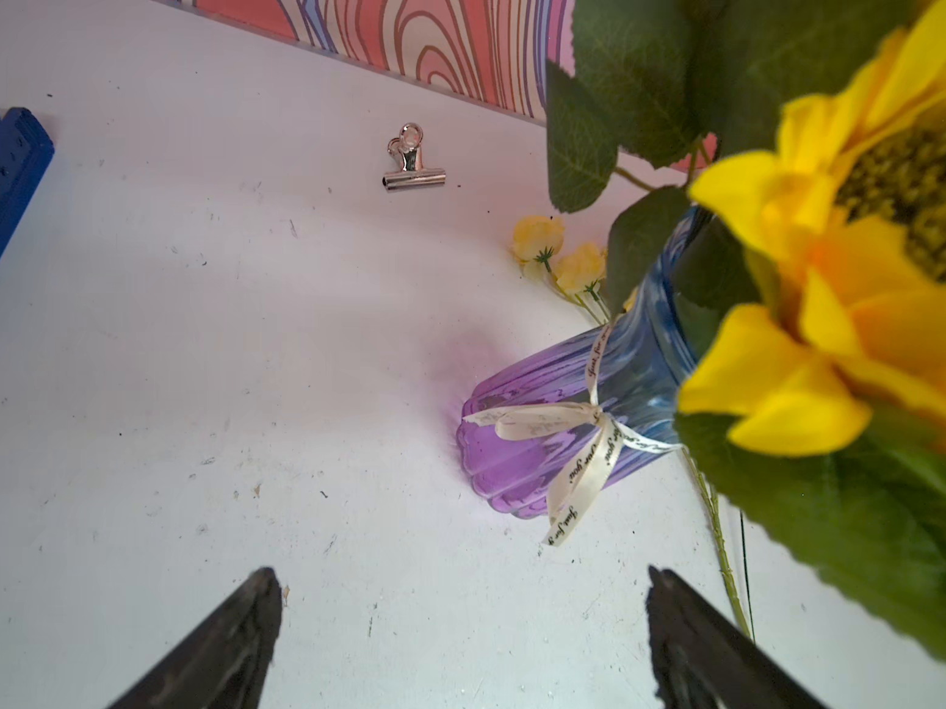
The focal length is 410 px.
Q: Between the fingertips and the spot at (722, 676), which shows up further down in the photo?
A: the spot at (722, 676)
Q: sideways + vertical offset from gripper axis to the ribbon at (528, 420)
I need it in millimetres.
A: right: 40 mm, down: 43 mm
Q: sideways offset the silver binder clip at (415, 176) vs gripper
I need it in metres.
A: left: 0.04 m
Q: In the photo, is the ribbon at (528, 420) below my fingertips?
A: no
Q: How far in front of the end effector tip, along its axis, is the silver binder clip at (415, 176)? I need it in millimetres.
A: 378 mm
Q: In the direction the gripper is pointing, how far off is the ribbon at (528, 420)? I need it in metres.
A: 0.13 m
